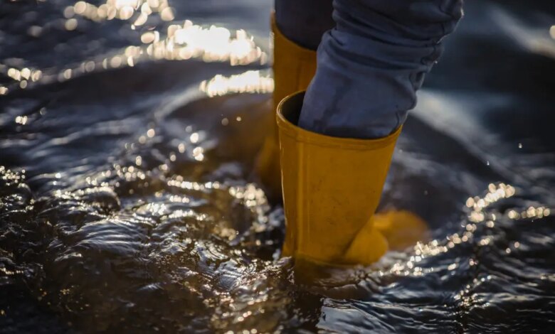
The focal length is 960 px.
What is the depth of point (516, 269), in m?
1.257
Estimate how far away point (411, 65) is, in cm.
108.1
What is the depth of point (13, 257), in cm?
116.0
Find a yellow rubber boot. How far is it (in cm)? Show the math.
Location: (285, 84)
Edges: (268, 195), (294, 43)
Apparent span = √((294 − 268)² + (195 − 43)²) = 154 px
Real span ≈ 21.0 cm
Depth = focal length × real span ÷ apparent span = 960 × 21.0 ÷ 154 = 130.9 cm
